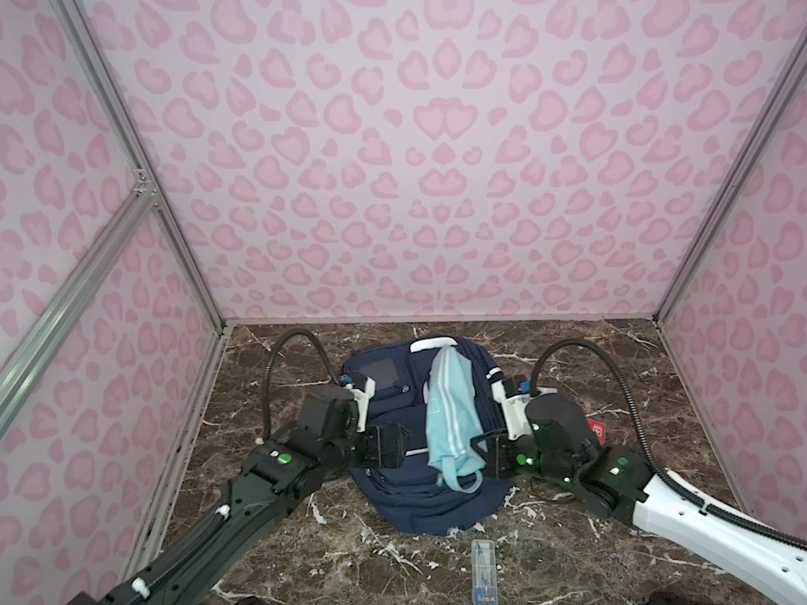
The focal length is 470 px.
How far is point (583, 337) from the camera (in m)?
1.19
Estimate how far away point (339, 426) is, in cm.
61.3
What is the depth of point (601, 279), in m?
1.18
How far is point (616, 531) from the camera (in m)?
0.88
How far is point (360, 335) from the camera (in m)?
1.21
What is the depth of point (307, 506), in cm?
91.4
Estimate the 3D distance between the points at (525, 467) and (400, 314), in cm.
69.5
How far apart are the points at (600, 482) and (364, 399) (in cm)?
35.7
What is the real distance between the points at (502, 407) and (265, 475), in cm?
34.5
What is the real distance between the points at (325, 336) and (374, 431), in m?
0.56
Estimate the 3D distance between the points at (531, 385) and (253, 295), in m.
0.83
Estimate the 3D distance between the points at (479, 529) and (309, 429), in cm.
44.5
